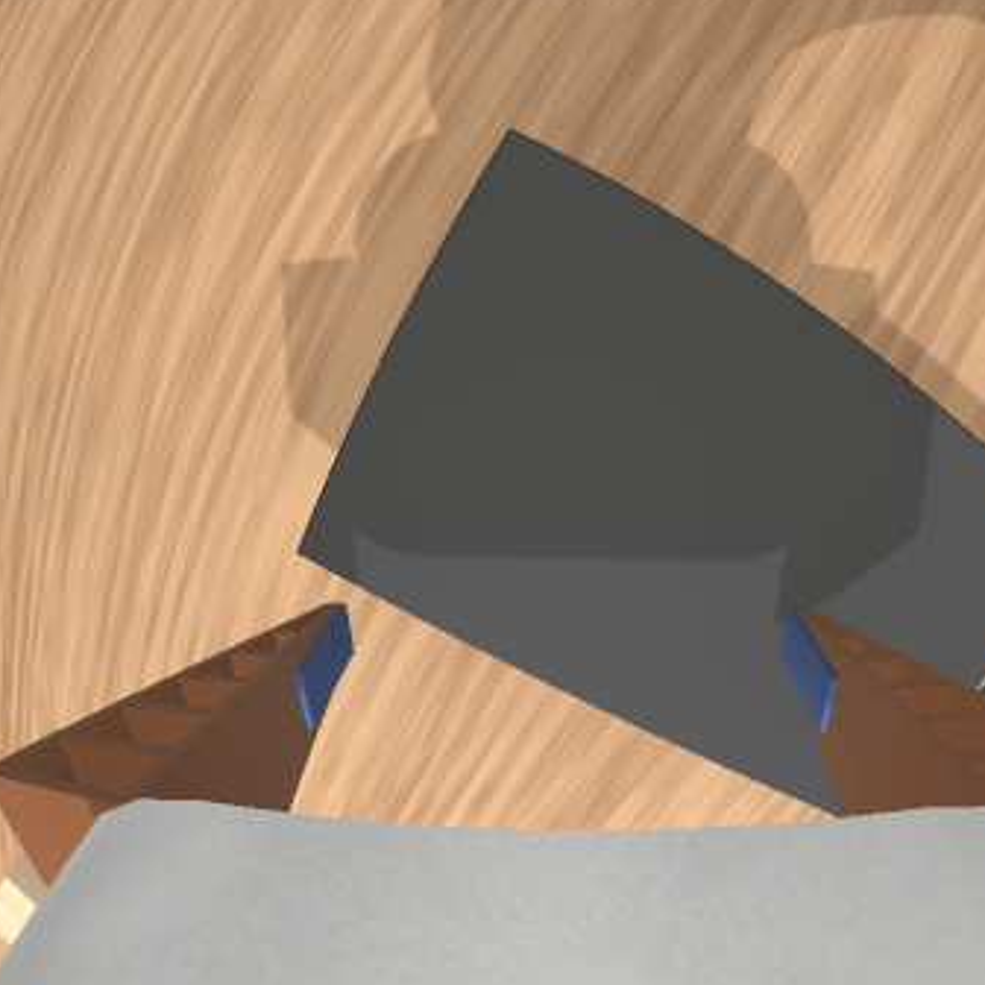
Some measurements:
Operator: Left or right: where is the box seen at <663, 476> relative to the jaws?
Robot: right
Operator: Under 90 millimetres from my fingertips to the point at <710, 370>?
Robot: yes
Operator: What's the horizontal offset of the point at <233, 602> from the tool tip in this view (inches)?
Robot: left by 3.8 inches
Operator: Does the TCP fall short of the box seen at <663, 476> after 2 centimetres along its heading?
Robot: no
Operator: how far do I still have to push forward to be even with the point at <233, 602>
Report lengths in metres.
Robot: around 0.045 metres
